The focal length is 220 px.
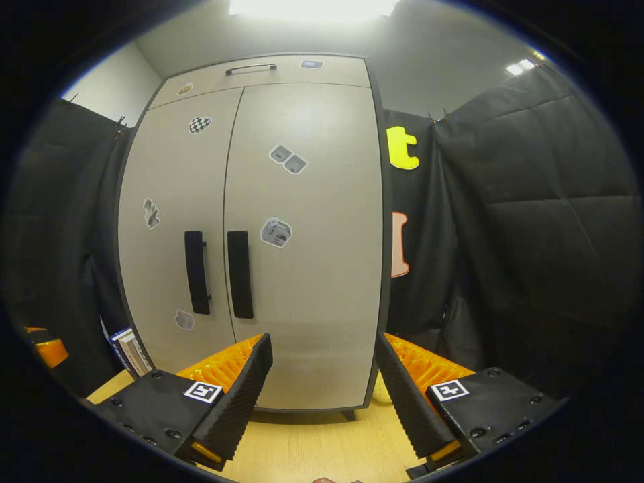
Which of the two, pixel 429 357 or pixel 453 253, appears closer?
pixel 429 357

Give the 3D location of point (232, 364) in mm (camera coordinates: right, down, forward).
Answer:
(-52, 79, 96)

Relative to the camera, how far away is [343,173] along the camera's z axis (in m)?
0.318

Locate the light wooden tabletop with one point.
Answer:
[309,447]

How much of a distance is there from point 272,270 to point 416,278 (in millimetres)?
811

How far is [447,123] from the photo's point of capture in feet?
2.089

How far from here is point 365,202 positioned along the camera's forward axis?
32.3cm

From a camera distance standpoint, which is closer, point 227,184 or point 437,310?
point 227,184

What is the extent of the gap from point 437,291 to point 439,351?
31.7 cm

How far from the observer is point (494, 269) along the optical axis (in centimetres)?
48.1

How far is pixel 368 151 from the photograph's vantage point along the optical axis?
1.047 ft

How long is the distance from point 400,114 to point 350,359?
1.305m

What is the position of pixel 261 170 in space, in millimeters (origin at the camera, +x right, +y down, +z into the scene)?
(-95, -127, 310)

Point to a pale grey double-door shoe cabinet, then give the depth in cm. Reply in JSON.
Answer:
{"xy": [301, 282], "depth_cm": 32.2}

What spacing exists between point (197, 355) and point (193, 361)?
0.030 meters

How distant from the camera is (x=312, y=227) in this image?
0.319m

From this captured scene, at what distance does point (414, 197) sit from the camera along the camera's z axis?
939 millimetres

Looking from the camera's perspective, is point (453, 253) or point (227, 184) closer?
point (227, 184)

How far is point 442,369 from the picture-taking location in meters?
0.082
